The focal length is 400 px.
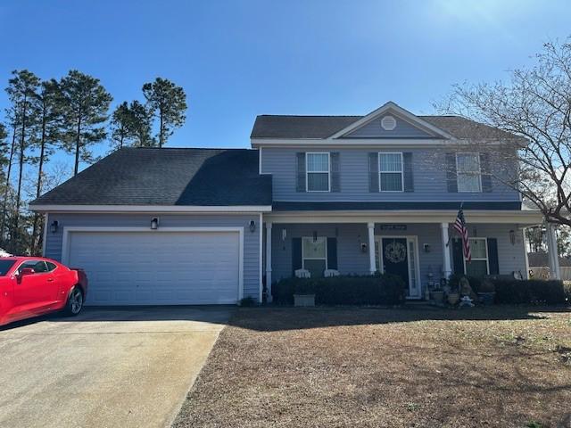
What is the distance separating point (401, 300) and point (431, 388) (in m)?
7.39

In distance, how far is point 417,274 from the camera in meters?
13.7

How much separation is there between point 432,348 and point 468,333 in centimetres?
151

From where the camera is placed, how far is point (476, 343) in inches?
250

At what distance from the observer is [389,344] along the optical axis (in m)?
6.18

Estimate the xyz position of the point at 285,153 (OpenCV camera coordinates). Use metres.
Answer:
(0.02, -2.10, 14.09)

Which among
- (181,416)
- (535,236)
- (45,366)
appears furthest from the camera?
(535,236)

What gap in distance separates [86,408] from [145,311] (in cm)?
620

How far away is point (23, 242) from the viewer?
83.6 feet

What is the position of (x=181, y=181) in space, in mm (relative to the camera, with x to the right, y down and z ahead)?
(-3350, -1050, 13023)

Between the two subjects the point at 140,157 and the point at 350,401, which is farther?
the point at 140,157

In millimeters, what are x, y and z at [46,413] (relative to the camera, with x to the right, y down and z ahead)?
(-2252, 1881, 3812)

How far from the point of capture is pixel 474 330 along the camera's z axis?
24.4ft

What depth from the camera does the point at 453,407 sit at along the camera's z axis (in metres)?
3.79

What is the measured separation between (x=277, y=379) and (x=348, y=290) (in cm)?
692

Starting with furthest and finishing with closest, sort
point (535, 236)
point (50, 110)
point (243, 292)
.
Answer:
point (535, 236) > point (50, 110) > point (243, 292)

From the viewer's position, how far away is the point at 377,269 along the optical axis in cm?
1375

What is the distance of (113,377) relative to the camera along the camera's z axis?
185 inches

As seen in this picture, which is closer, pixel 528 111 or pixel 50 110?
pixel 528 111

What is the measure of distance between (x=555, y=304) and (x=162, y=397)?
38.1ft

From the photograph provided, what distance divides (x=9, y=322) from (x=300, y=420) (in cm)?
604

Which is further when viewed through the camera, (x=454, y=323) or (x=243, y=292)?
(x=243, y=292)

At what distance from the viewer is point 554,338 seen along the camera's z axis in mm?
6777
